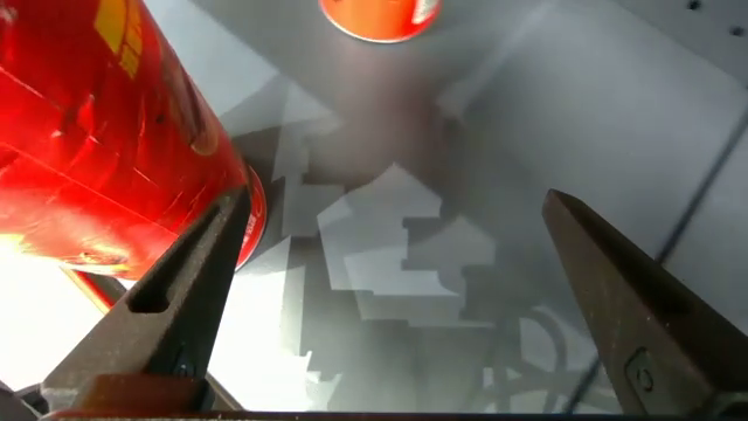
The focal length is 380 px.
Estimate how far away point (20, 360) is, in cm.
17.0
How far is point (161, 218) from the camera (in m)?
0.106
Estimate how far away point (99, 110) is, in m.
0.074
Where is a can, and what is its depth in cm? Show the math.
Position in the image: (380, 21)
Edges: (331, 21), (431, 21)
Span in the image = 431 - 331 = 100 px
True span ≈ 5.9 cm
Distance = focal length · true span / span in the image = 380 · 5.9 / 100 = 22.4 cm
